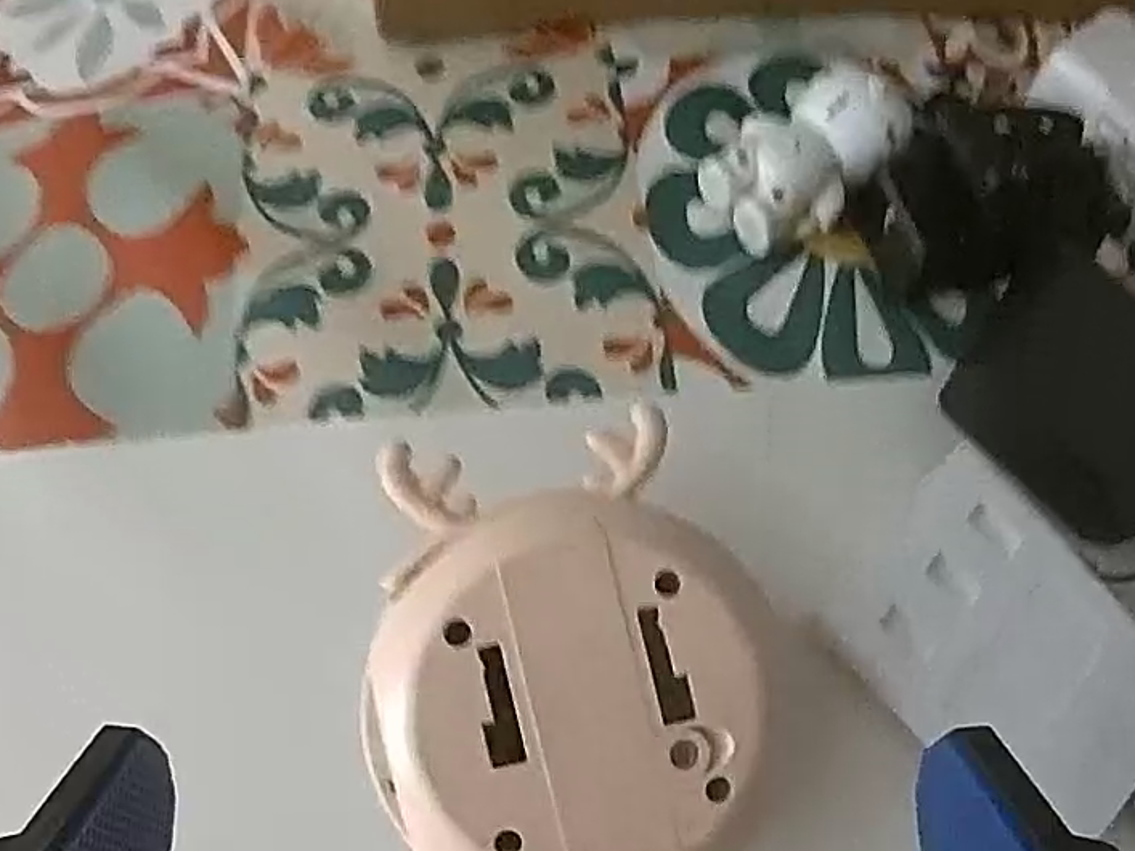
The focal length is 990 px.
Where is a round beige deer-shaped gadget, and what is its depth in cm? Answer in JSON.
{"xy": [559, 710], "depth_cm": 14.5}
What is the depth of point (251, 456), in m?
0.192
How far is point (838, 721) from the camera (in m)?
0.179
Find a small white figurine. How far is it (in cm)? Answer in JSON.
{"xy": [782, 182], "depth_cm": 19.8}
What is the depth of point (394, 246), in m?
0.210
